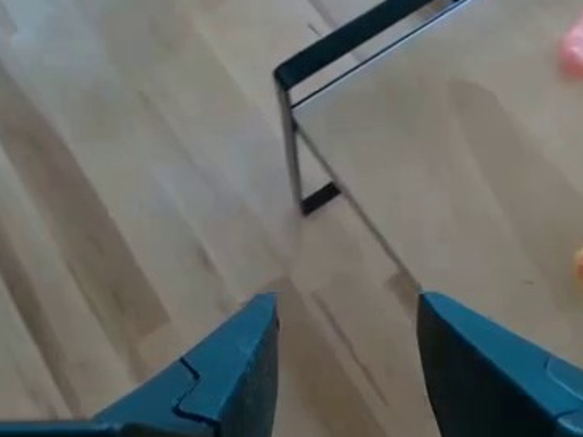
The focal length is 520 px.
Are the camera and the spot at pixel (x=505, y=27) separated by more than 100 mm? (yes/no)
yes
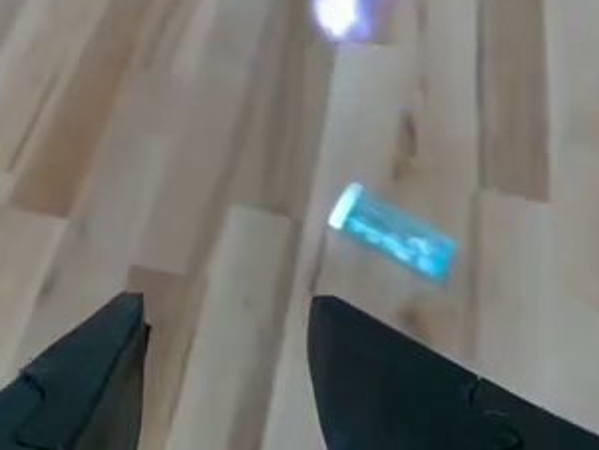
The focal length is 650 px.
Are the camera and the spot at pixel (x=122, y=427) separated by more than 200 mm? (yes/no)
no
